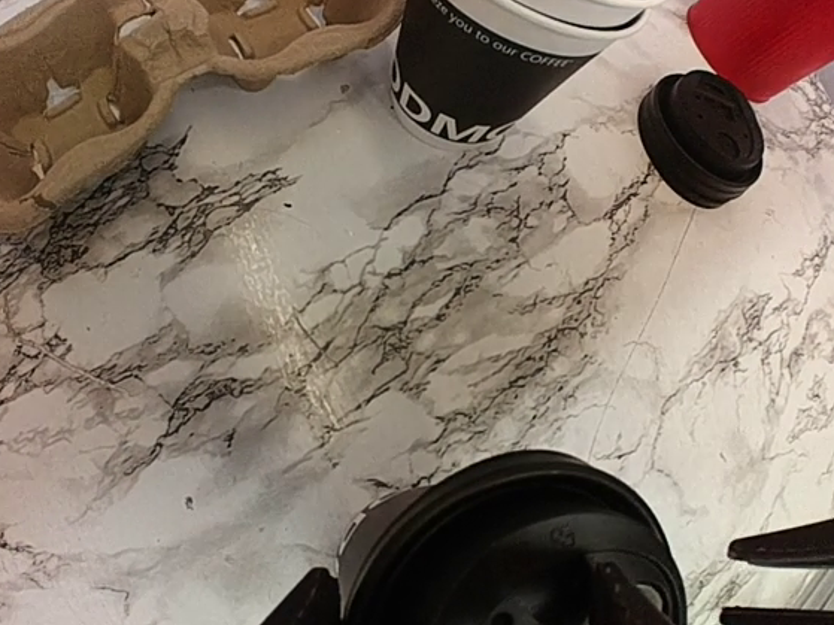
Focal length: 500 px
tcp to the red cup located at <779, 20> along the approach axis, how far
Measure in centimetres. Still 27.1 cm.
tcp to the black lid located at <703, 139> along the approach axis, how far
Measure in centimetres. Still 21.5 cm.
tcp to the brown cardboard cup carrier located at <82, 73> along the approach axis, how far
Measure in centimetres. Still 14.4 cm.
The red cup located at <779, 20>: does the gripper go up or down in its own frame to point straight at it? In gripper coordinates, the vertical direction toward the red cup located at <779, 20> is up.
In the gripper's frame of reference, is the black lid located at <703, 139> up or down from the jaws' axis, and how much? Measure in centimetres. The gripper's vertical error to the black lid located at <703, 139>, expressed in its own frame, is 8.1 cm up.
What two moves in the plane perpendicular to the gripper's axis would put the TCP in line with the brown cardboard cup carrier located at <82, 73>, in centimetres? The gripper should go 17.9 cm left and 12.5 cm up.
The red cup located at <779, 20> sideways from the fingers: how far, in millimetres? Around 230 mm right.
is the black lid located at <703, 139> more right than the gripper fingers Yes.
